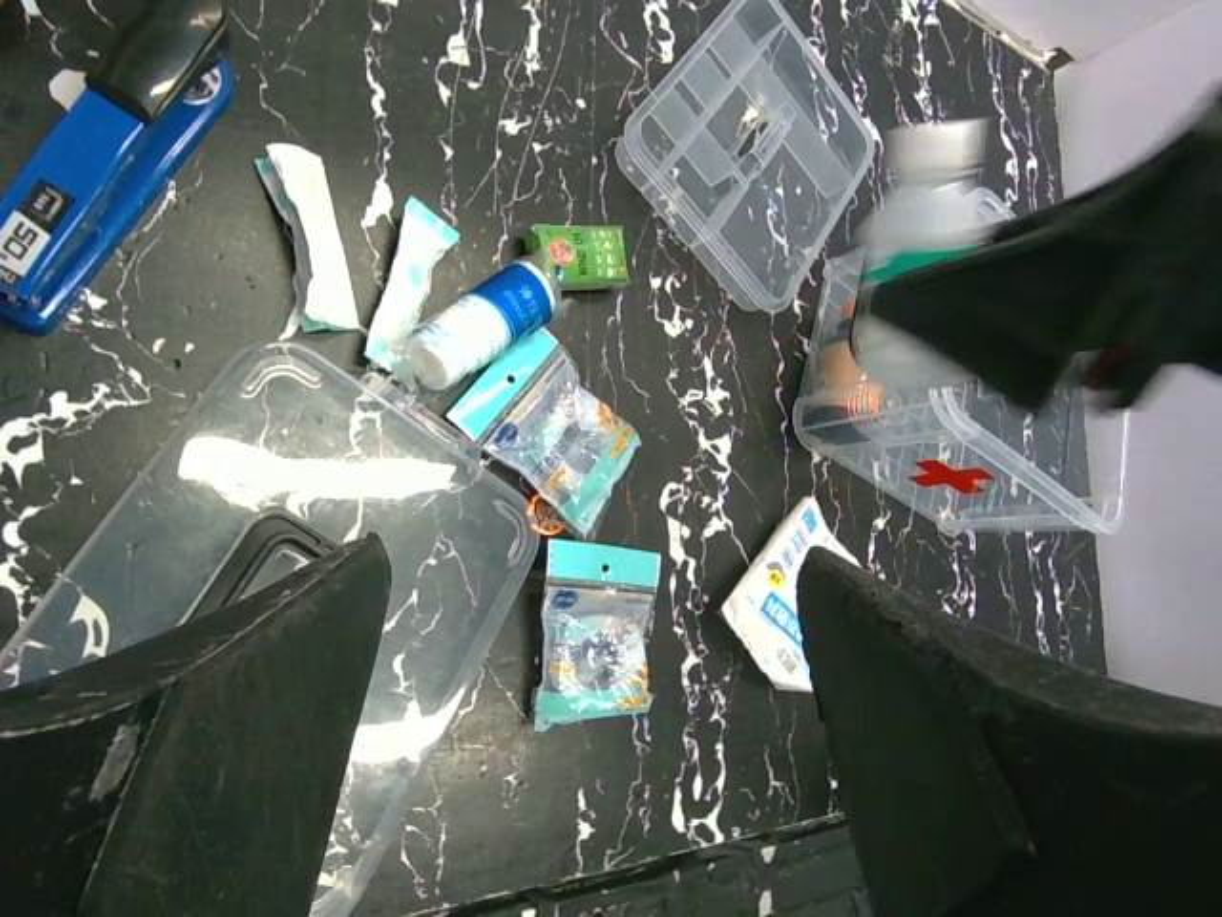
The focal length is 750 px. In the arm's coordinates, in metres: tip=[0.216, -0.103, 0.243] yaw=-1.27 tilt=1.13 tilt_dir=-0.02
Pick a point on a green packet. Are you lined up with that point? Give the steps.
Green packet: at (583, 256)
Going straight down, the gripper lands at: (312, 570)
Offset right in the image ≈ 0.127 m
Offset up in the image ≈ 0.173 m
Image right, in the arm's axes = (cos(yaw), sin(yaw)) = (cos(-1.27), sin(-1.27)) = (0.296, -0.955)
Image up, in the arm's axes = (-sin(yaw), cos(yaw)) = (0.955, 0.296)
Move = offset right × image right + offset up × image up = 0.127 × (0.296, -0.955) + 0.173 × (0.955, 0.296) = (0.203, -0.070) m
Target = tip + move = (0.216, -0.103) + (0.203, -0.070) = (0.419, -0.173) m
Length of the move = √(0.203² + (-0.070)²) = 0.215 m
Lined up (within 0.02 m)? 0.215 ≥ 0.02, so no
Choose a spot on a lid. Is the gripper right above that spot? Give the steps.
Lid: at (291, 463)
Going straight down, the gripper lands at: (312, 570)
Offset right in the image ≈ -0.013 m
Offset up in the image ≈ 0.048 m
Image right, in the arm's axes = (cos(yaw), sin(yaw)) = (cos(-1.27), sin(-1.27)) = (0.296, -0.955)
Image up, in the arm's axes = (-sin(yaw), cos(yaw)) = (0.955, 0.296)
Move = offset right × image right + offset up × image up = -0.013 × (0.296, -0.955) + 0.048 × (0.955, 0.296) = (0.042, 0.027) m
Target = tip + move = (0.216, -0.103) + (0.042, 0.027) = (0.258, -0.076) m
Length of the move = √(0.042² + 0.027²) = 0.050 m
Lined up (within 0.02 m)? 0.050 ≥ 0.02, so no
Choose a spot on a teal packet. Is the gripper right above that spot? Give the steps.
Teal packet: at (600, 587)
Going straight down, the gripper lands at: (312, 570)
Offset right in the image ≈ 0.147 m
Offset up in the image ≈ -0.007 m
Image right, in the arm's axes = (cos(yaw), sin(yaw)) = (cos(-1.27), sin(-1.27)) = (0.296, -0.955)
Image up, in the arm's axes = (-sin(yaw), cos(yaw)) = (0.955, 0.296)
Move = offset right × image right + offset up × image up = 0.147 × (0.296, -0.955) + (-0.007) × (0.955, 0.296) = (0.037, -0.142) m
Target = tip + move = (0.216, -0.103) + (0.037, -0.142) = (0.253, -0.245) m
Length of the move = √(0.037² + (-0.142)²) = 0.147 m
Lined up (within 0.02 m)? 0.147 ≥ 0.02, so no
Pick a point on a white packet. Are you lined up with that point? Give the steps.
White packet: at (329, 310)
Going straight down, the gripper lands at: (312, 570)
Offset right in the image ≈ -0.004 m
Offset up in the image ≈ 0.119 m
Image right, in the arm's axes = (cos(yaw), sin(yaw)) = (cos(-1.27), sin(-1.27)) = (0.296, -0.955)
Image up, in the arm's axes = (-sin(yaw), cos(yaw)) = (0.955, 0.296)
Move = offset right × image right + offset up × image up = -0.004 × (0.296, -0.955) + 0.119 × (0.955, 0.296) = (0.112, 0.039) m
Target = tip + move = (0.216, -0.103) + (0.112, 0.039) = (0.328, -0.064) m
Length of the move = √(0.112² + 0.039²) = 0.119 m
Lined up (within 0.02 m)? 0.119 ≥ 0.02, so no
